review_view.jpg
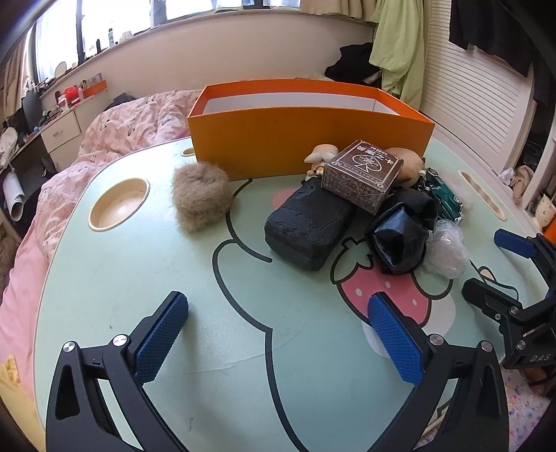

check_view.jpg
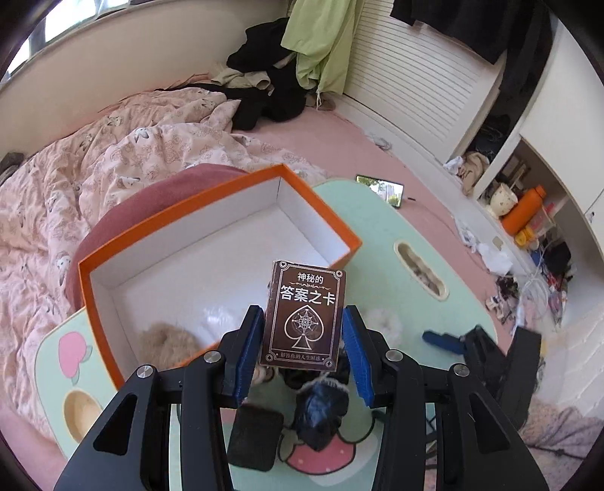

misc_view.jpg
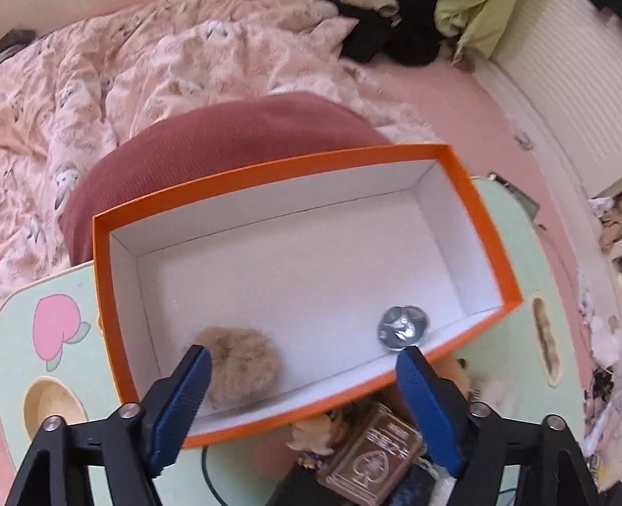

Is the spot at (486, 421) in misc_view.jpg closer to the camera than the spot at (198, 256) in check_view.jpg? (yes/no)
Yes

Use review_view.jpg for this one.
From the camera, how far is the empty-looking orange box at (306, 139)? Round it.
Roughly 0.17 m

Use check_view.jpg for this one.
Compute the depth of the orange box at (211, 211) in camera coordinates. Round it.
Roughly 0.23 m

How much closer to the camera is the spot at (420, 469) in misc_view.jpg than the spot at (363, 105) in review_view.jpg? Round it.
0.11 m

